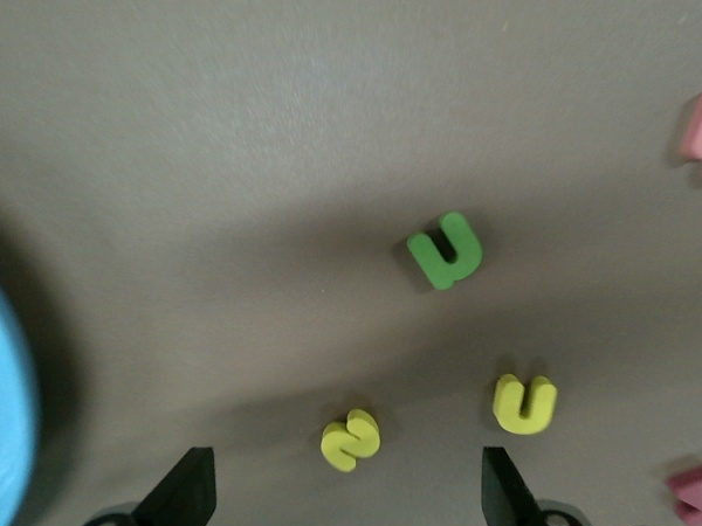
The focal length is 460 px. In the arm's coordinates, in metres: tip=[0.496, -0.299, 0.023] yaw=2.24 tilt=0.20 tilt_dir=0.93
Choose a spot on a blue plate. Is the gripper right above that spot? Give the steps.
Blue plate: at (19, 400)
Spot straight below the gripper: (349, 422)
Offset right in the image ~ -0.111 m
Offset up in the image ~ 0.028 m
Image right, in the arm's axes = (cos(yaw), sin(yaw)) = (cos(2.24), sin(2.24)) = (-0.620, 0.784)
Image up, in the arm's axes = (-sin(yaw), cos(yaw)) = (-0.784, -0.620)
Move = offset right * image right + offset up * image up = -0.111 * (-0.620, 0.784) + 0.028 * (-0.784, -0.620) = (0.047, -0.104) m
New position = tip + move = (0.496, -0.299) + (0.047, -0.104) = (0.543, -0.403) m
Length of the move = sqrt(0.047**2 + (-0.104)**2) = 0.114 m
Lined up (within 0.02 m)? 0.114 >= 0.02, so no
